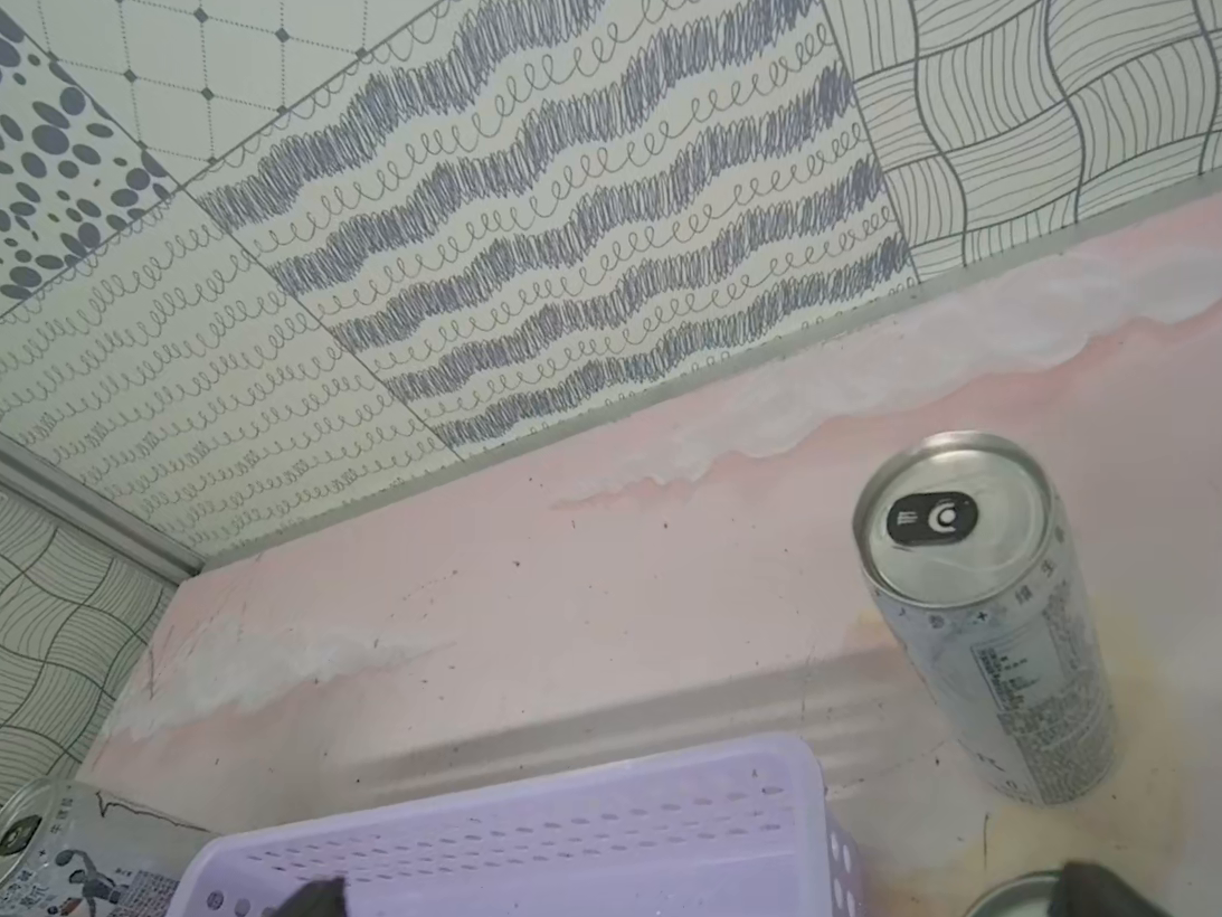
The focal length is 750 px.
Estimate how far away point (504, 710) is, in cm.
45.4
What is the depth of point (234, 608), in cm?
69.5
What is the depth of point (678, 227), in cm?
49.5
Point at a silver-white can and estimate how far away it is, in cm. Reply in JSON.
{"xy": [964, 542], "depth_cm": 20.1}
